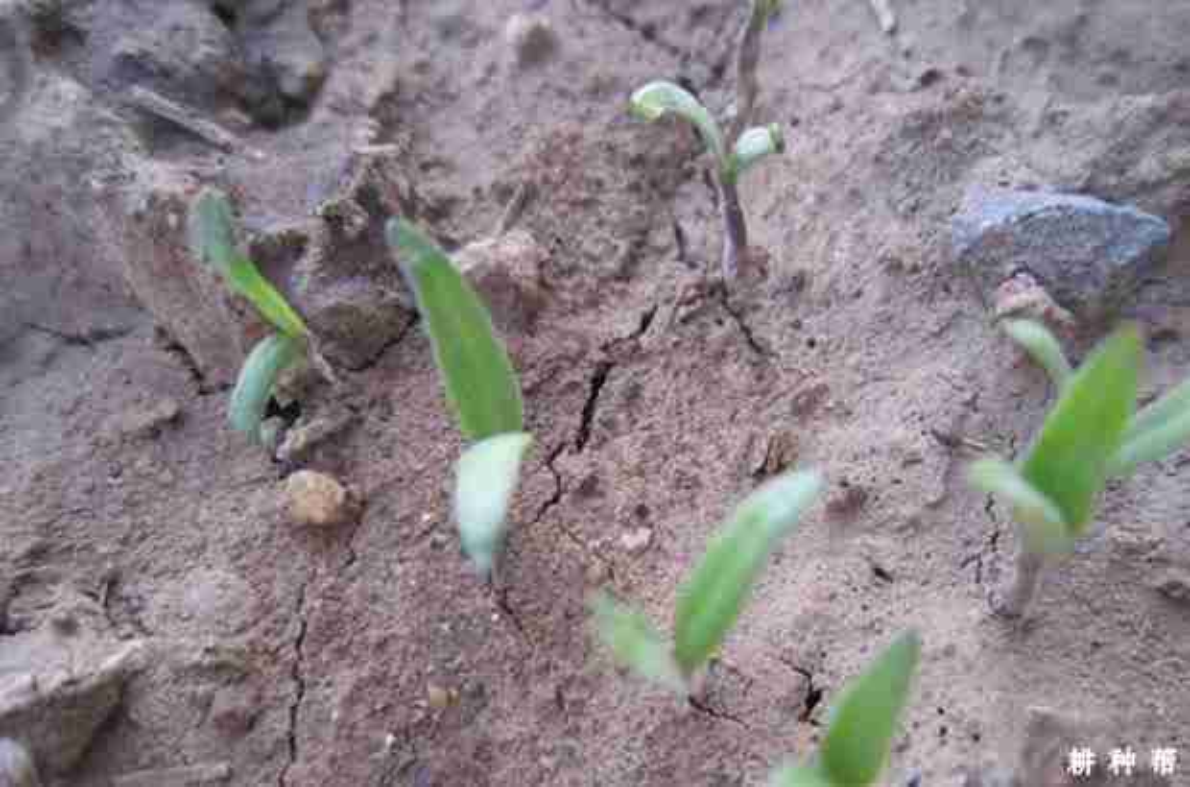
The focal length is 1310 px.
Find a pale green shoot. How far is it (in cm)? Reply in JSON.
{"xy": [1066, 461], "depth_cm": 11.9}
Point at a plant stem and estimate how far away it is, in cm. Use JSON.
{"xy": [732, 227], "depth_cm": 16.8}
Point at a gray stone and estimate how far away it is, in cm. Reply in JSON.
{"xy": [1058, 246], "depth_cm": 15.3}
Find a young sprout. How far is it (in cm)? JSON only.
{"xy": [467, 392], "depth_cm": 13.7}
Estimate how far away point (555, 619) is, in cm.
14.7
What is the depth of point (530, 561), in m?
0.151
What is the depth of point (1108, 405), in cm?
11.6
